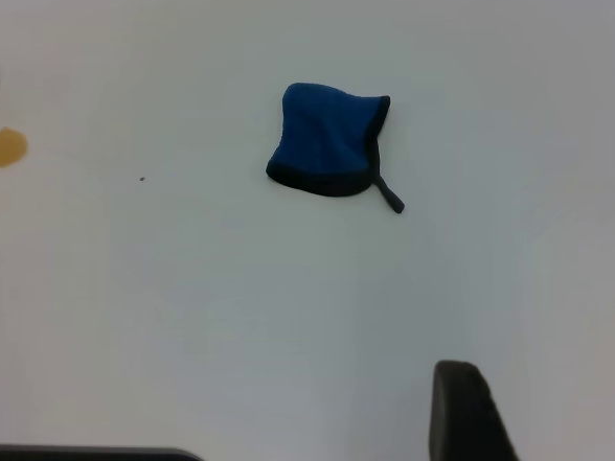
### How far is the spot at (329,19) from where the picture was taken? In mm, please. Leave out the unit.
717

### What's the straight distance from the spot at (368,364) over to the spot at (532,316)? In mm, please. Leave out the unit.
141

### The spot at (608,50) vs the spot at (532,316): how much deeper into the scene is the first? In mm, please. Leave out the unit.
165

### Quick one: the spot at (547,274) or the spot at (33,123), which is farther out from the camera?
spot at (33,123)

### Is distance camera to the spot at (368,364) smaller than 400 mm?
no

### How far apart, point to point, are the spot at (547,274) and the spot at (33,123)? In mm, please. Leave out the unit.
504

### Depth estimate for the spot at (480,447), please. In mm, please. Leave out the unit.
93

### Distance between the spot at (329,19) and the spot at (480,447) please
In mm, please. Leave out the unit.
679

